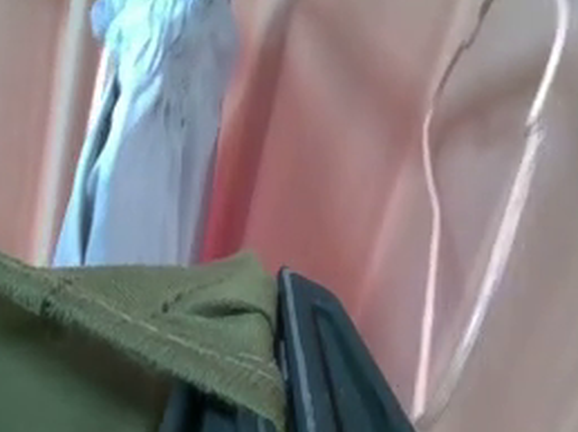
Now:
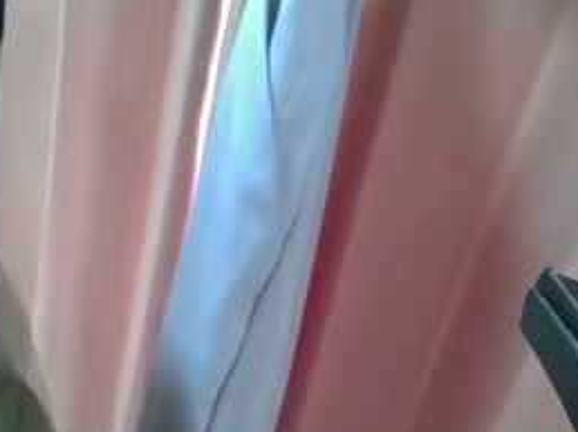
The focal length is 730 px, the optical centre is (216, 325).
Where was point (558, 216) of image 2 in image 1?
[402, 352]
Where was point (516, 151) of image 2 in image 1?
[360, 291]
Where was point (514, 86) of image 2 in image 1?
[353, 231]
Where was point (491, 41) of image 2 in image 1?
[330, 190]
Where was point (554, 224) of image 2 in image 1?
[399, 360]
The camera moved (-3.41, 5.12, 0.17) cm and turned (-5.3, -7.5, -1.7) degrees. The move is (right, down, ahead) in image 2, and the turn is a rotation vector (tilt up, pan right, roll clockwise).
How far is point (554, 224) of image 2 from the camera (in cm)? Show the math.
Same point in image 1: (399, 360)
Lens distortion: small
Corrected for the turn = (399, 360) rotated by (5.3, 7.5, 1.7) degrees = (504, 299)
Parallax in y = 299 − 224 = 75 px
Pixels from centre = 299 − 325 = -26 px
Depth = (focal length × move down − pixels from centre × move ahead) ÷ parallax = (730 × 5.12 − (-26) × 0.17) ÷ 75 = (3737.6 − (-4.42)) ÷ 75 = 3742.02 ÷ 75 = 49.9 cm
